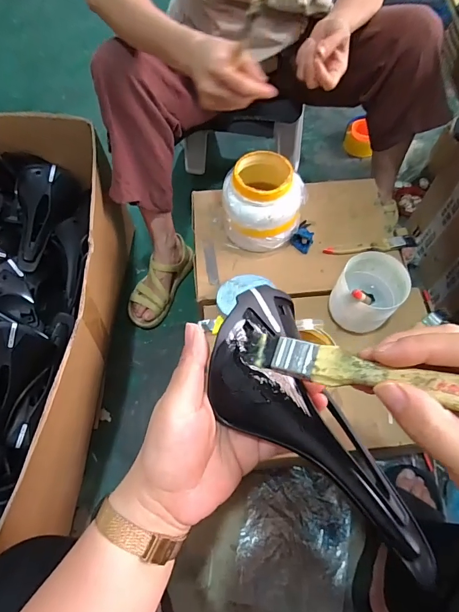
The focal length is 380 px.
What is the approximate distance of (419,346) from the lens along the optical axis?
19.2cm

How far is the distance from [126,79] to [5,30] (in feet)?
3.926

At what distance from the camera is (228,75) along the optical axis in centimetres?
45.0

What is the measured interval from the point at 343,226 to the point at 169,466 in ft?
1.891

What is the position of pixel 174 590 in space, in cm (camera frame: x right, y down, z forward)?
(-9.4, 48.7, 64.2)

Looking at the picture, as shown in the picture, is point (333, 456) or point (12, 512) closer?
point (333, 456)

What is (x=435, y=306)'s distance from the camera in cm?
86.5

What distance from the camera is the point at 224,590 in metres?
0.641

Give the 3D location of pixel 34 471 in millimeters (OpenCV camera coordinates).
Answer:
(-237, 200, 456)

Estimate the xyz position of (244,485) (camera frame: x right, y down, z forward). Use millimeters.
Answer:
(28, 337, 707)

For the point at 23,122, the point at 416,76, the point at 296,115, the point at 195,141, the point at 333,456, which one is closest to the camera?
the point at 333,456

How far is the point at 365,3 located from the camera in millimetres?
616

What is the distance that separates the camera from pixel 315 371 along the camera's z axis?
0.735 feet

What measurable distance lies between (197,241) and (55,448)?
0.394 meters

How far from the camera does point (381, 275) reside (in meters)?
0.573

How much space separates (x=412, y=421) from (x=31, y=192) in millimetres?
844

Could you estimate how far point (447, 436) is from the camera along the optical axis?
17.9 cm

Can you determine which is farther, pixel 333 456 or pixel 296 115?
pixel 296 115

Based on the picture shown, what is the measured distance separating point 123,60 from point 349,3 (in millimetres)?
374

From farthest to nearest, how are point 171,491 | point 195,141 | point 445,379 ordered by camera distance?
point 195,141, point 171,491, point 445,379

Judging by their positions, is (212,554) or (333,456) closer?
(333,456)

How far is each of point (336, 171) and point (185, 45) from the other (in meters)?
0.726

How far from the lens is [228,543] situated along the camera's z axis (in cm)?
67.2
